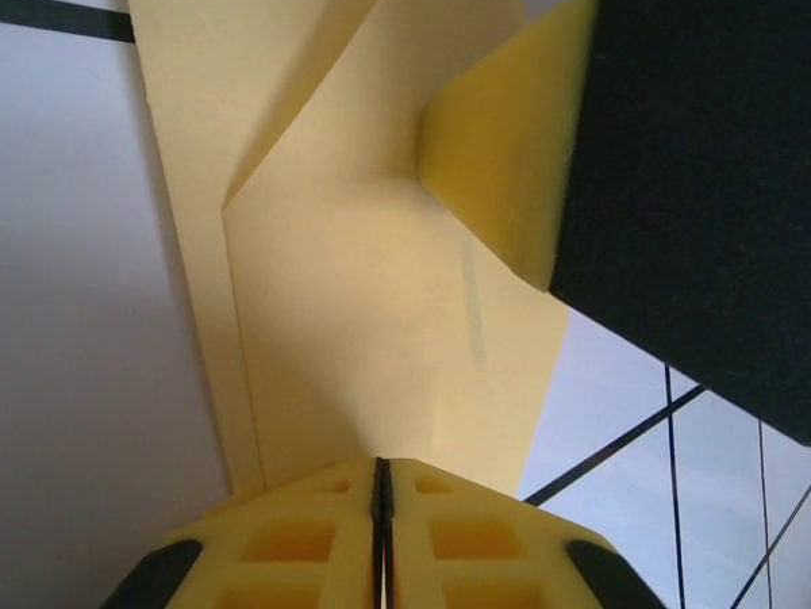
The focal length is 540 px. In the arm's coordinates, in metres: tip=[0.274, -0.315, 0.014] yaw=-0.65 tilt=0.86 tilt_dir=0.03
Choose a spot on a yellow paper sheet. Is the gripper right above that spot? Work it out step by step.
Yellow paper sheet: pixel (380, 337)
Spot straight below the gripper: (362, 474)
Offset right in the image ≈ 0.004 m
Offset up in the image ≈ 0.024 m
Image right, in the arm's axes = (cos(yaw), sin(yaw)) = (cos(-0.65), sin(-0.65)) = (0.796, -0.605)
Image up, in the arm's axes = (-sin(yaw), cos(yaw)) = (0.605, 0.796)
Move = offset right · image right + offset up · image up = 0.004 · (0.796, -0.605) + 0.024 · (0.605, 0.796) = (0.018, 0.017) m
New position = tip + move = (0.274, -0.315) + (0.018, 0.017) = (0.292, -0.298) m
Distance to move = √(0.018² + 0.017²) = 0.025 m
Lined up (within 0.02 m)? 0.025 ≥ 0.02, so no
